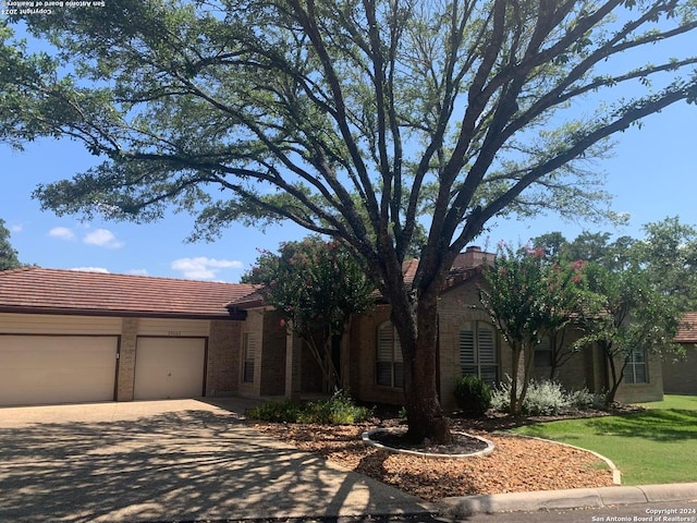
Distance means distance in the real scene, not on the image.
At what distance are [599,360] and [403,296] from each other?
11.4 meters

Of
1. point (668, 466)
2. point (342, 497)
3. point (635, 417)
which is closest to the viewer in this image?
point (342, 497)

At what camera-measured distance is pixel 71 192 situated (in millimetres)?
11422

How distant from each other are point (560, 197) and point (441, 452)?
27.5ft

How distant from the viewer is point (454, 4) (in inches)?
451

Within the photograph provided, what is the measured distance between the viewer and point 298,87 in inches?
495

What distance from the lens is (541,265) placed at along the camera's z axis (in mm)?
14617

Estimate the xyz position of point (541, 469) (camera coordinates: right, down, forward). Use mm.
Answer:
(2969, 3187, 8242)

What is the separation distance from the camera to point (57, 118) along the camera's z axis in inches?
399

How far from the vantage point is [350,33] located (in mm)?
11125

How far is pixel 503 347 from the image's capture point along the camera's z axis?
631 inches

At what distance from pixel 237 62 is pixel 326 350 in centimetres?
798

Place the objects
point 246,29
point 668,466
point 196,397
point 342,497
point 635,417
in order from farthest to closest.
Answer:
point 196,397, point 635,417, point 246,29, point 668,466, point 342,497

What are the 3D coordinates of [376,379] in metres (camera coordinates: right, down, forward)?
(0.87, 3.70, 16.80)

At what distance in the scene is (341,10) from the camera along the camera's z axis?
1080 cm

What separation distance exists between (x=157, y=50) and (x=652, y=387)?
19.7m

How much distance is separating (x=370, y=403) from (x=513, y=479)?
358 inches

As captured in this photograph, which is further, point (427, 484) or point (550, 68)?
point (550, 68)

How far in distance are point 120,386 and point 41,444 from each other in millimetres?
8219

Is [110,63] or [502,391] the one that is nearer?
[110,63]

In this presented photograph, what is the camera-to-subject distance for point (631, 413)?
15516 millimetres

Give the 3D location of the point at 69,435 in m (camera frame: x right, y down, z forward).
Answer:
(-5.74, 3.57, 11.02)

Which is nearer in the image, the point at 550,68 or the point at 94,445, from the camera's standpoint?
the point at 94,445
